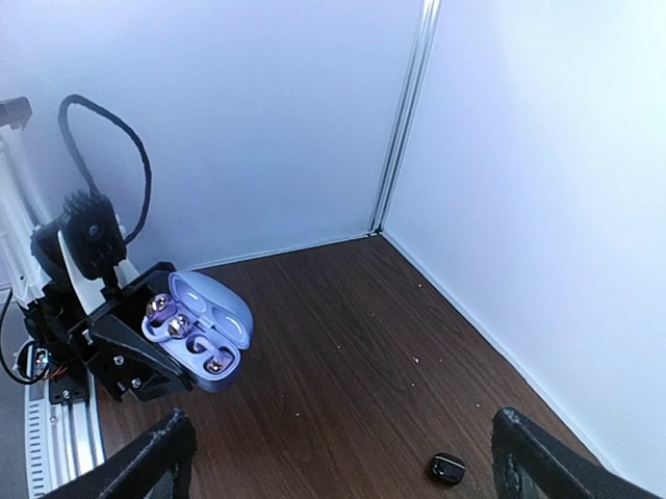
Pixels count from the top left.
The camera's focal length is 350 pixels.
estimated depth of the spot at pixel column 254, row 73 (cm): 57.7
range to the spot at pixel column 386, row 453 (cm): 44.5
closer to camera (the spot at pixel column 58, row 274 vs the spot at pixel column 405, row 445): spot at pixel column 58, row 274
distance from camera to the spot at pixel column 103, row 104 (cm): 46.1
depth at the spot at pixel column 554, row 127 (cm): 50.8
